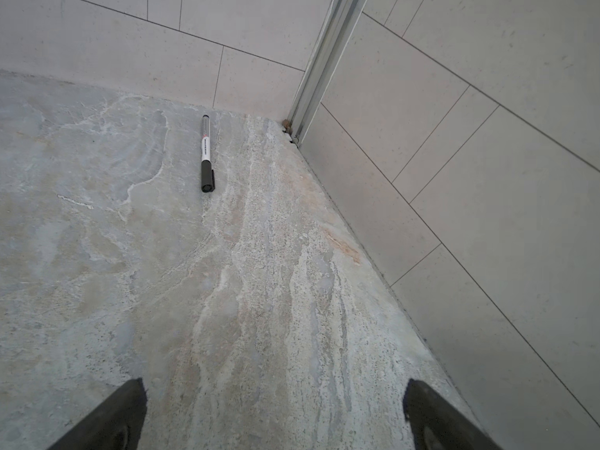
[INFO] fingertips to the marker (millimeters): 249
